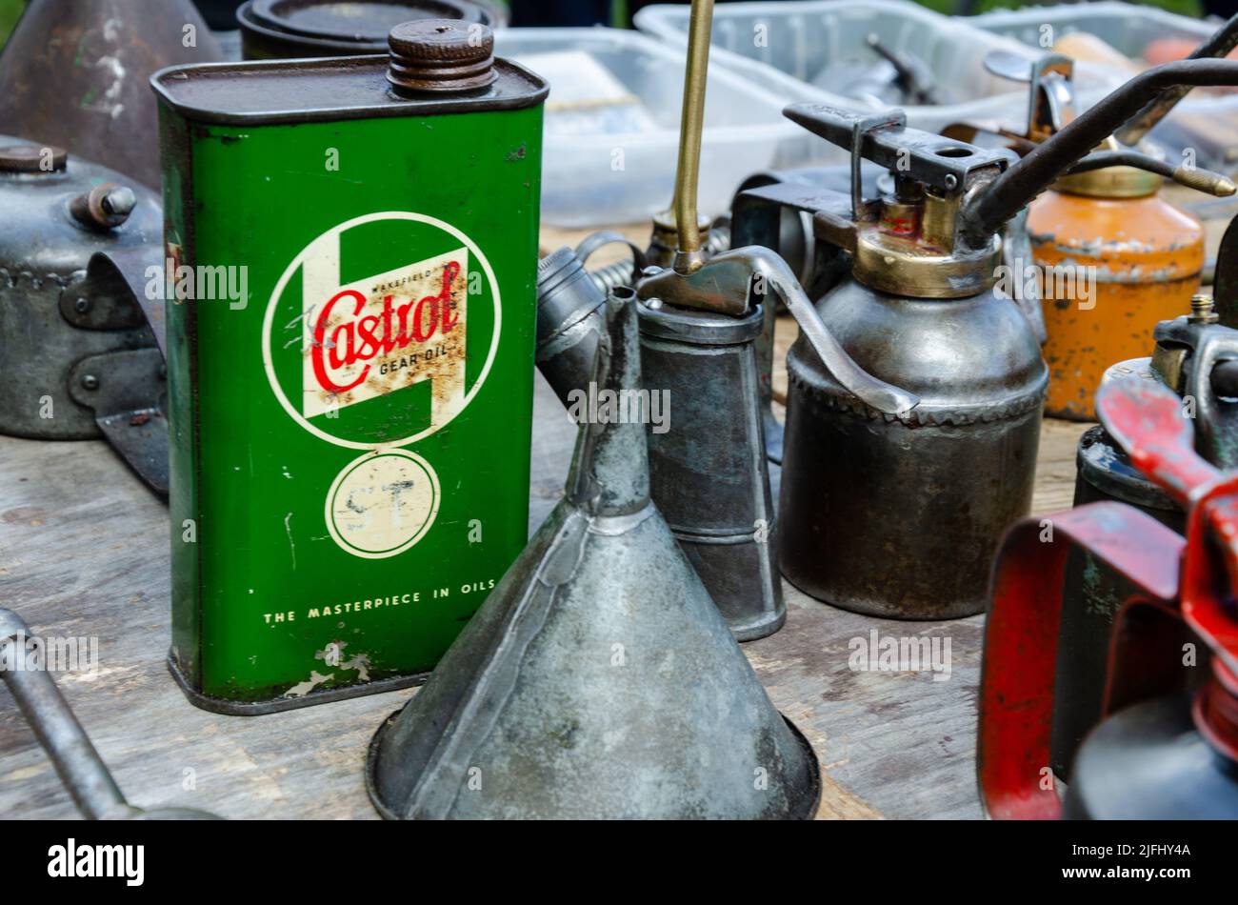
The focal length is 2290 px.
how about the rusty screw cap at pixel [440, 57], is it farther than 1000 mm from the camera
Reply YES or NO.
NO
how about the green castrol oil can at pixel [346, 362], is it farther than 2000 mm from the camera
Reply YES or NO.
NO
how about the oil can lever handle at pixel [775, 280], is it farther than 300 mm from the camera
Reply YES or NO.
YES
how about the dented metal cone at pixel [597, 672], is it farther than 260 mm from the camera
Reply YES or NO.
YES
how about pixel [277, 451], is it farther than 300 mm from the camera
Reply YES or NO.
YES
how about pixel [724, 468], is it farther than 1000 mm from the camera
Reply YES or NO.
NO
